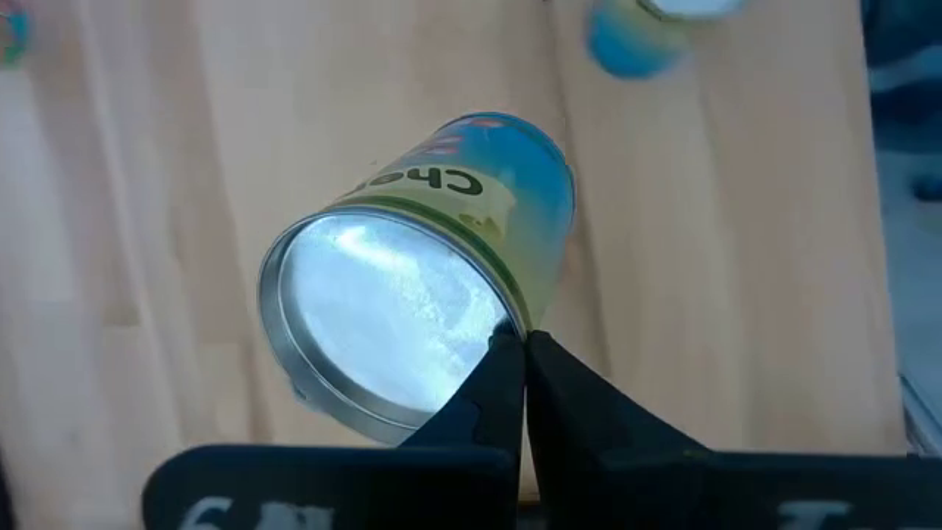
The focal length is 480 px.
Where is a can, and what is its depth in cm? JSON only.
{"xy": [417, 267], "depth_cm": 11.4}
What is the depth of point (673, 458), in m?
0.041
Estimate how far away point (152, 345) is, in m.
0.395
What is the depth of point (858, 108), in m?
0.320
